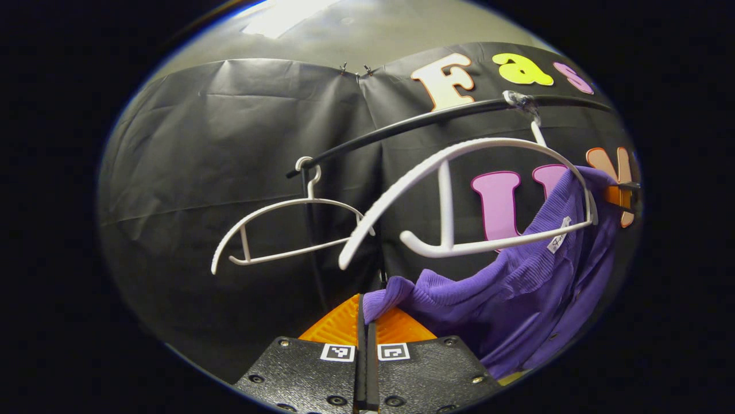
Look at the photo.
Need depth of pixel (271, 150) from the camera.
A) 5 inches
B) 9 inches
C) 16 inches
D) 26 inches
C) 16 inches
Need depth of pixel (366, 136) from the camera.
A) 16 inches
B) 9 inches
B) 9 inches
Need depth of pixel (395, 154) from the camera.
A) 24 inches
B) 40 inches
A) 24 inches
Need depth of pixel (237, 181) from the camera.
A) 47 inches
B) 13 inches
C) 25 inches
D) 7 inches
B) 13 inches
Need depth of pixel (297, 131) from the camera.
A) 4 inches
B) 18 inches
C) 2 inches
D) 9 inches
B) 18 inches
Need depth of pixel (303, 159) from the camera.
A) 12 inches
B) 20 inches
A) 12 inches
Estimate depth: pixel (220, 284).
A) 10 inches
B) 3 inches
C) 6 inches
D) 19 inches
A) 10 inches
